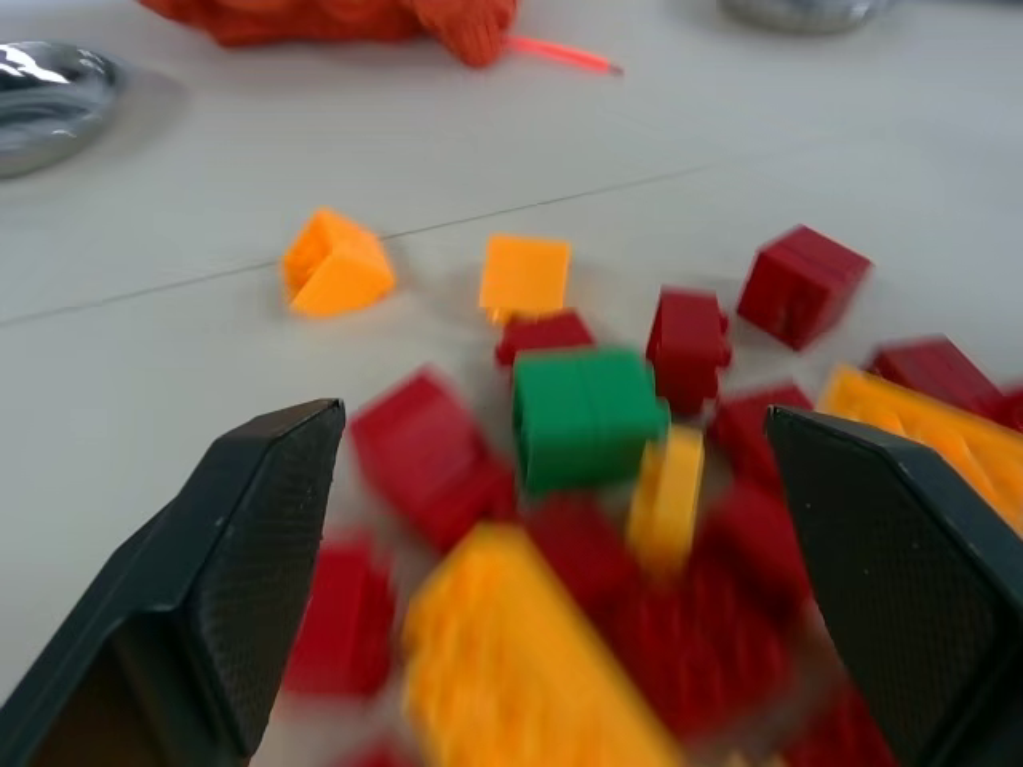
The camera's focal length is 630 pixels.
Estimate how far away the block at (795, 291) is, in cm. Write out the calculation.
Actual span ≈ 4.0 cm
Edge pixels: (771, 334), (826, 239)
Span in the image = √((826 - 771)² + (334 - 239)²) = 110 px
Distance from the camera = focal length · actual span / span in the image = 630 · 4.0 / 110 = 22.9 cm
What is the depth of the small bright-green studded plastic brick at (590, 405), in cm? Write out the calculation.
Actual span ≈ 4.3 cm
Edge pixels: (584, 350), (599, 485)
Span in the image = √((599 - 584)² + (485 - 350)²) = 136 px
Distance from the camera = focal length · actual span / span in the image = 630 · 4.3 / 136 = 19.9 cm
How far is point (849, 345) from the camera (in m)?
0.24
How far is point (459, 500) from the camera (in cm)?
17.0
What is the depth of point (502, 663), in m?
0.13
